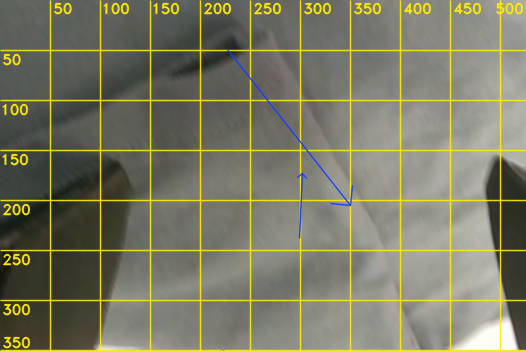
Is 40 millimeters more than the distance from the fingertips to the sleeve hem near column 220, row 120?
yep
